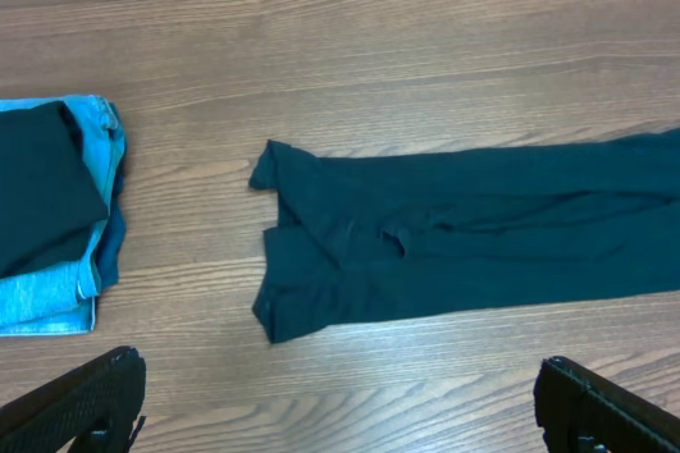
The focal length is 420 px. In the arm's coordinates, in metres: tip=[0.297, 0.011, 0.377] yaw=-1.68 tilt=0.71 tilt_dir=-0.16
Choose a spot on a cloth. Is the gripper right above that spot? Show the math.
Cloth: pixel (36, 303)
Going straight down, the gripper lands at: (326, 338)
Error right in the picture ≈ -0.287 m
Error up in the picture ≈ 0.030 m
Picture right, in the arm's axes = (cos(yaw), sin(yaw)) = (cos(-1.68), sin(-1.68)) = (-0.109, -0.994)
Picture up, in the arm's axes = (-sin(yaw), cos(yaw)) = (0.994, -0.109)
Move = error right * picture right + error up * picture up = -0.287 * (-0.109, -0.994) + 0.030 * (0.994, -0.109) = (0.061, 0.282) m
New position = tip + move = (0.297, 0.011) + (0.061, 0.282) = (0.358, 0.293) m
Distance to move = sqrt(0.061^2 + 0.282^2) = 0.289 m
Lined up (within 0.02 m)? 0.289 >= 0.02, so no
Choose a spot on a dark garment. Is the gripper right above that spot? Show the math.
Dark garment: pixel (18, 205)
Going straight down, the gripper lands at: (326, 338)
Error right in the picture ≈ -0.288 m
Error up in the picture ≈ 0.117 m
Picture right, in the arm's axes = (cos(yaw), sin(yaw)) = (cos(-1.68), sin(-1.68)) = (-0.109, -0.994)
Picture up, in the arm's axes = (-sin(yaw), cos(yaw)) = (0.994, -0.109)
Move = error right * picture right + error up * picture up = -0.288 * (-0.109, -0.994) + 0.117 * (0.994, -0.109) = (0.148, 0.274) m
New position = tip + move = (0.297, 0.011) + (0.148, 0.274) = (0.445, 0.285) m
Distance to move = sqrt(0.148^2 + 0.274^2) = 0.311 m
Lined up (within 0.02 m)? 0.311 >= 0.02, so no
